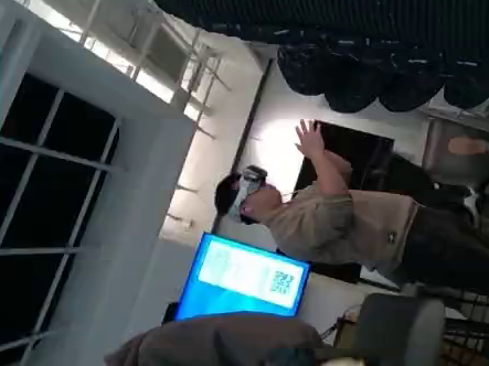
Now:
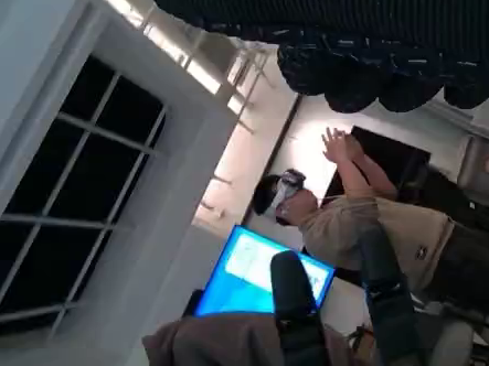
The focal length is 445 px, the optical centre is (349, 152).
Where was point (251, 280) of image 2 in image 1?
[226, 286]
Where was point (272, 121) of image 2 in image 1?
[232, 125]
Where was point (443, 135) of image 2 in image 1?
[403, 120]
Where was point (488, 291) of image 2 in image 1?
[456, 267]
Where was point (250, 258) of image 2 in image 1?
[223, 264]
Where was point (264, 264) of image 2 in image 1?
[238, 268]
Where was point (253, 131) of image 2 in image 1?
[214, 136]
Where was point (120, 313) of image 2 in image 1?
[94, 337]
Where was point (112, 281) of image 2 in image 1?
[81, 306]
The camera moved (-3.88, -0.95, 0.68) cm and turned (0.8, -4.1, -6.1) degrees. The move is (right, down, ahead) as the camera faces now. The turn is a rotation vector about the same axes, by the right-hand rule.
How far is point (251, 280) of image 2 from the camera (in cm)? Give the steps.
In image 1: (226, 286)
Lens distortion: small
With the camera's turn undone = (226, 286) rotated by (-0.8, 4.1, 6.1) degrees = (246, 278)
Shift in x = 246 − 251 = -5 px, too small to triangulate
Depth by eye ≈ 299.5 cm
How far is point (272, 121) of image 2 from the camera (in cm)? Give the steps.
In image 1: (232, 125)
Lens distortion: small
With the camera's turn undone = (232, 125) rotated by (-0.8, 4.1, 6.1) degrees = (269, 121)
Shift in x = 269 − 272 = -3 px, too small to triangulate
Depth by eye ≈ 441.3 cm
